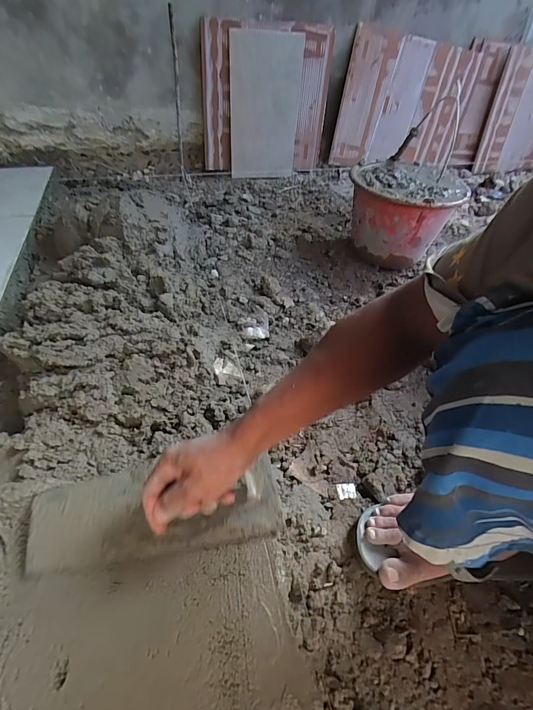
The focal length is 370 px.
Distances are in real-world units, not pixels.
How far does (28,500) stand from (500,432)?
1.667 feet

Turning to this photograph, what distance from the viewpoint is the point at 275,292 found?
880 mm

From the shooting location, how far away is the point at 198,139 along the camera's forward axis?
131.6 cm

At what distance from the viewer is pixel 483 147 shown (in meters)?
1.51

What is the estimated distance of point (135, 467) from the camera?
51.4 cm

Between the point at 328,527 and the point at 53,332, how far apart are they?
0.51m

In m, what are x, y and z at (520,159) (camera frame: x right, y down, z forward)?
(1.068, -0.823, 1.575)

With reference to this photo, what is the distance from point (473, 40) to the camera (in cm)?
130.6

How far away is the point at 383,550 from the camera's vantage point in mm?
472

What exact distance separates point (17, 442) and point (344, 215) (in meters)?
1.06

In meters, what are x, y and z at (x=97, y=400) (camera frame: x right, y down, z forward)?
(-0.252, 0.068, 0.560)

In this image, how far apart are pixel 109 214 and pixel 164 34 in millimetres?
649

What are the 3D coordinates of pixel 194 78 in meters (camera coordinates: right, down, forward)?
(-0.228, -0.878, 1.188)

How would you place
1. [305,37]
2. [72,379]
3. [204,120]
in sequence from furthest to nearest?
1. [204,120]
2. [305,37]
3. [72,379]

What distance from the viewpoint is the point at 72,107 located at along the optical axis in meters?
1.15

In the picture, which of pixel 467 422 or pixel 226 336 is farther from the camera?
pixel 226 336

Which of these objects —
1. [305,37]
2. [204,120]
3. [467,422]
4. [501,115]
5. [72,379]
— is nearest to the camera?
[467,422]

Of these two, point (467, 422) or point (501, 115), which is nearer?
point (467, 422)

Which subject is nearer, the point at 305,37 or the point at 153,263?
the point at 153,263

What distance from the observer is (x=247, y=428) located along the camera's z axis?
1.316 ft

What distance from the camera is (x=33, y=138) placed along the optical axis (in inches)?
47.14

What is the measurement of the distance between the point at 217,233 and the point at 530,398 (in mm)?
993

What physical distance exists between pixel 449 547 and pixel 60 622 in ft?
1.29
